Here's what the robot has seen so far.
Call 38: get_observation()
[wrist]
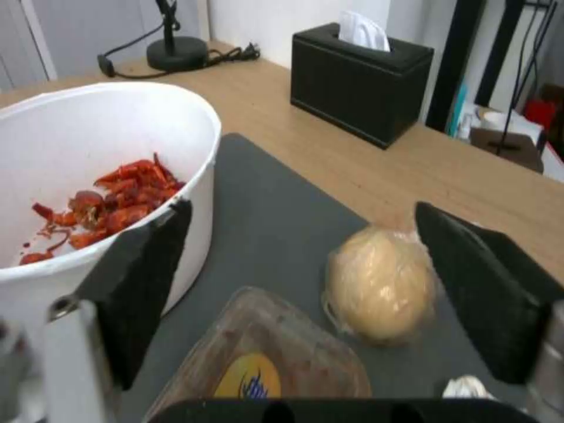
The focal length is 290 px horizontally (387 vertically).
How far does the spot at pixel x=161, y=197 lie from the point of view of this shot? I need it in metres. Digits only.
0.306

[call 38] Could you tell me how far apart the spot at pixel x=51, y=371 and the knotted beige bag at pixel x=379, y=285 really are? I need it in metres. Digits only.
0.192

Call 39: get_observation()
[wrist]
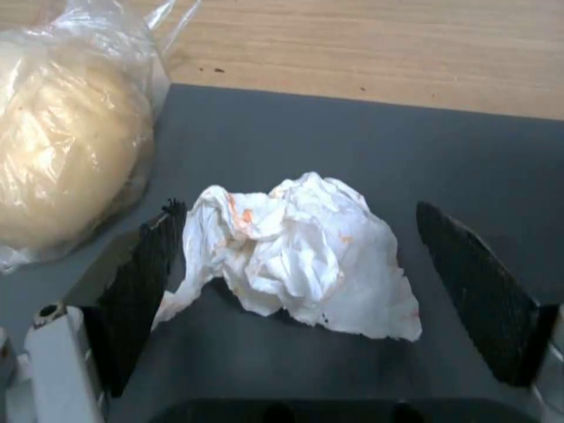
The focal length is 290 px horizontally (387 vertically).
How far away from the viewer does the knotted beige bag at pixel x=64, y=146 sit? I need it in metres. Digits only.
0.110

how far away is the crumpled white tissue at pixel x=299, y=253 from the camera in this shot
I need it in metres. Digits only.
0.110

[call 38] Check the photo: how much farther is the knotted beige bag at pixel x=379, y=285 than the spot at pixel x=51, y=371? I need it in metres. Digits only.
0.149

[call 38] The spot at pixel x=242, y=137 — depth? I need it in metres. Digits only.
0.449

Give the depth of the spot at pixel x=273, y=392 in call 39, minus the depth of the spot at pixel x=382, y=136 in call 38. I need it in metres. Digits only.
-0.343

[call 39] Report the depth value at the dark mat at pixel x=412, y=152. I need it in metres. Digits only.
0.176

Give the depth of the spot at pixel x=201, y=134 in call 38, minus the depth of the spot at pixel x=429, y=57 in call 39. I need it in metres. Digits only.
0.058

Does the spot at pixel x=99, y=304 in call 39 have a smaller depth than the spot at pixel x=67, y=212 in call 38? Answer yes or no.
yes

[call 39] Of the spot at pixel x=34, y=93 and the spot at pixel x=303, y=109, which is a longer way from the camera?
spot at pixel x=303, y=109

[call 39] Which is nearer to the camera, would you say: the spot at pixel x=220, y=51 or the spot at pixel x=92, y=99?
spot at pixel x=92, y=99

